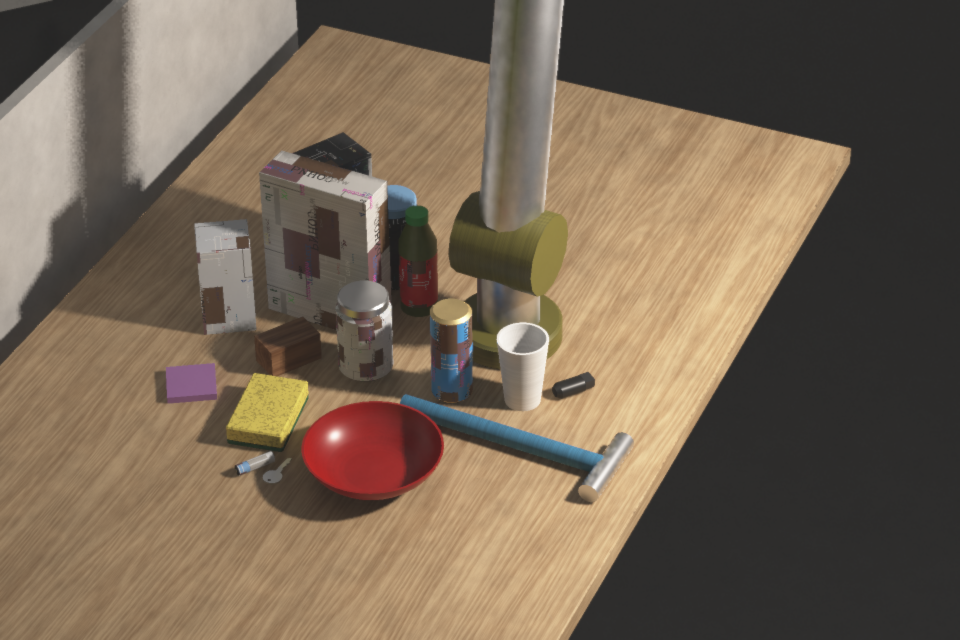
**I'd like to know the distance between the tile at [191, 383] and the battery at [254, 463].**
Approx. 0.19 m

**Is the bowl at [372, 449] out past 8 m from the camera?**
No

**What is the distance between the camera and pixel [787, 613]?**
Approx. 4.22 m

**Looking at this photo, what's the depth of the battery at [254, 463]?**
Approx. 3.21 m

